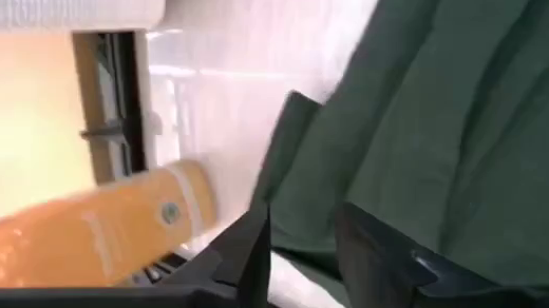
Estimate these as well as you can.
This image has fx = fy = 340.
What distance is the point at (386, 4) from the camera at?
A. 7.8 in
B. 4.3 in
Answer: A
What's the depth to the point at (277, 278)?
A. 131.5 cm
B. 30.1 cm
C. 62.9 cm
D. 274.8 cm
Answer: B
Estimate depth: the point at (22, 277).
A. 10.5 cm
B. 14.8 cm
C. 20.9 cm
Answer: C
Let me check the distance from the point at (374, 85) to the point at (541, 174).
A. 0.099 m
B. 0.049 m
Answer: A
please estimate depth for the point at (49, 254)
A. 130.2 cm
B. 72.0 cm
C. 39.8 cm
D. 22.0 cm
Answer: D
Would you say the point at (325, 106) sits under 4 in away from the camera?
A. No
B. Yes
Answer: A
